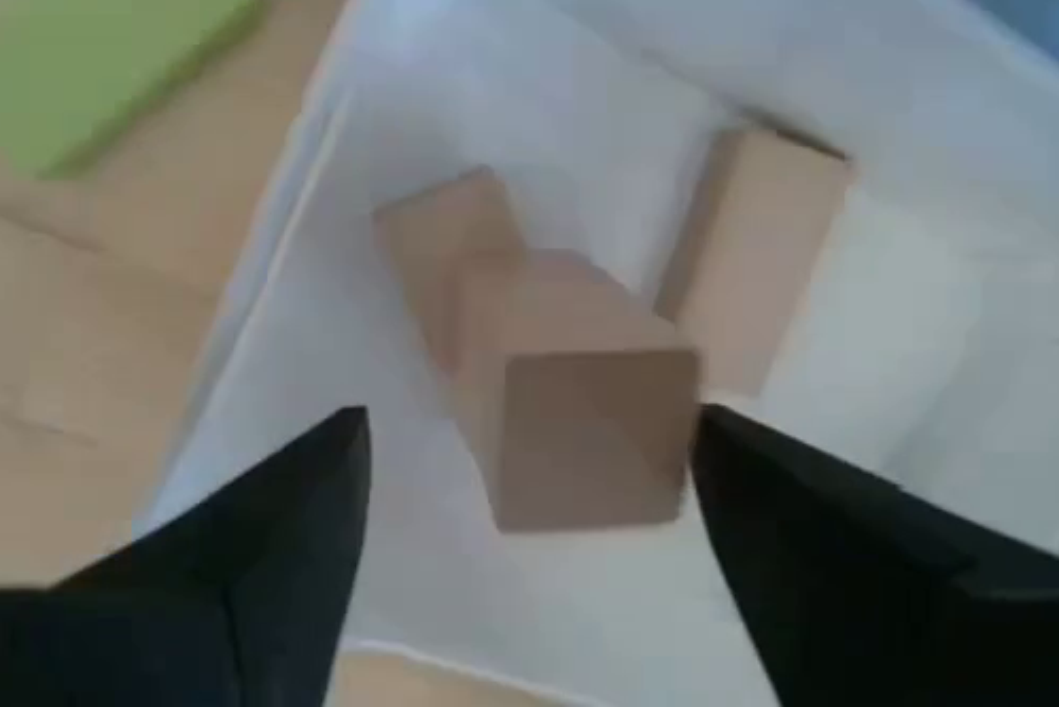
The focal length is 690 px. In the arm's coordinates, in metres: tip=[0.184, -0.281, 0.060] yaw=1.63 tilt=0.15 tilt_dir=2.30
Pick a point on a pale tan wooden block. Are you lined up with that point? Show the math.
Pale tan wooden block: at (578, 402)
Spot straight below the gripper: (539, 442)
Gap right in the picture ≈ 0.004 m
Gap up in the picture ≈ 0.010 m
Picture right, in the arm's axes = (cos(yaw), sin(yaw)) = (cos(1.63), sin(1.63)) = (-0.059, 0.998)
Picture up, in the arm's axes = (-sin(yaw), cos(yaw)) = (-0.998, -0.059)
Move = gap right · picture right + gap up · picture up = 0.004 · (-0.059, 0.998) + 0.010 · (-0.998, -0.059) = (-0.010, 0.003) m
Target = tip + move = (0.184, -0.281) + (-0.010, 0.003) = (0.174, -0.278) m
Length of the move = √((-0.010)² + 0.003²) = 0.010 m
Lined up (within 0.02 m)? 0.010 < 0.02, so yes
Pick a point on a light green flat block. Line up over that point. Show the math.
Light green flat block: at (90, 49)
Spot straight below the gripper: (539, 442)
Gap right in the picture ≈ -0.081 m
Gap up in the picture ≈ 0.063 m
Picture right, in the arm's axes = (cos(yaw), sin(yaw)) = (cos(1.63), sin(1.63)) = (-0.059, 0.998)
Picture up, in the arm's axes = (-sin(yaw), cos(yaw)) = (-0.998, -0.059)
Move = gap right · picture right + gap up · picture up = -0.081 · (-0.059, 0.998) + 0.063 · (-0.998, -0.059) = (-0.058, -0.085) m
Target = tip + move = (0.184, -0.281) + (-0.058, -0.085) = (0.126, -0.366) m
Length of the move = √((-0.058)² + (-0.085)²) = 0.103 m
Lined up before moving (within 0.02 m)? 0.103 ≥ 0.02, so no
